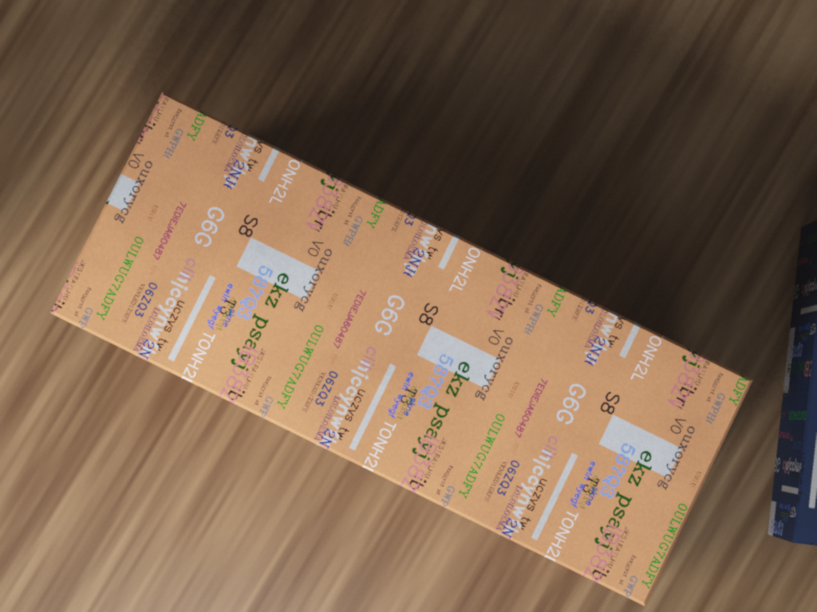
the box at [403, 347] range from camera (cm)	42.7
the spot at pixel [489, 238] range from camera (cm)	52.7
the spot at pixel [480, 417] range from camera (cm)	42.5
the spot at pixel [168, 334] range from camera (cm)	42.7
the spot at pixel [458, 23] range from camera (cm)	53.1
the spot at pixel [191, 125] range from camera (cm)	43.0
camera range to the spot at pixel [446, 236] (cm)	42.9
